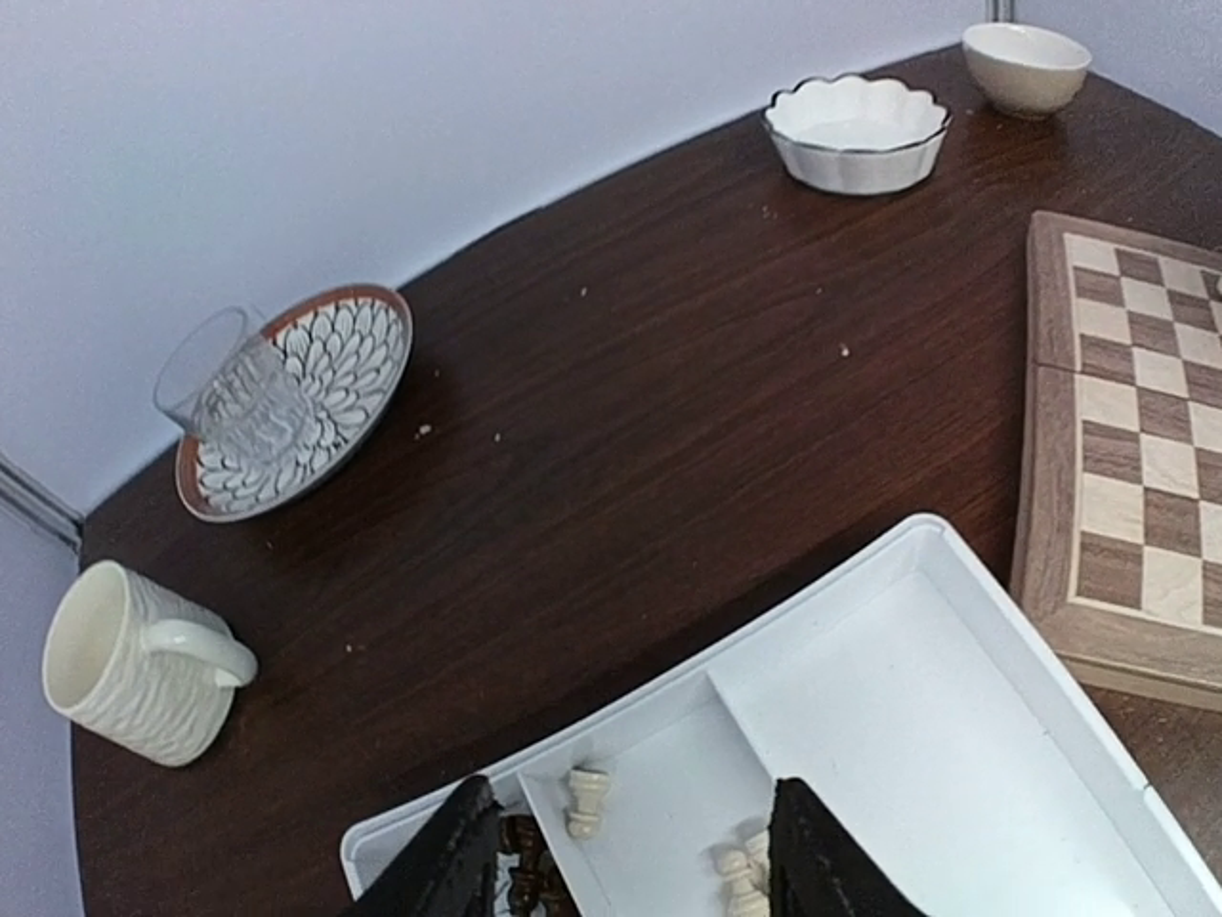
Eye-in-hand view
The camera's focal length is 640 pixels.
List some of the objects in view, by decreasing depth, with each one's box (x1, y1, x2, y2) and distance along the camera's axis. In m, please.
small white bowl: [764, 76, 951, 195]; 0.444 m
patterned plate: [176, 285, 412, 523]; 0.441 m
small white bowl: [962, 23, 1092, 118]; 0.372 m
clear glass cup: [155, 308, 313, 472]; 0.330 m
white mug: [42, 562, 258, 766]; 0.245 m
white divided tray: [342, 516, 1222, 917]; 0.228 m
white chess piece: [567, 768, 611, 841]; 0.225 m
dark brown chess piece: [500, 816, 546, 917]; 0.218 m
wooden chessboard: [1012, 212, 1222, 709]; 0.205 m

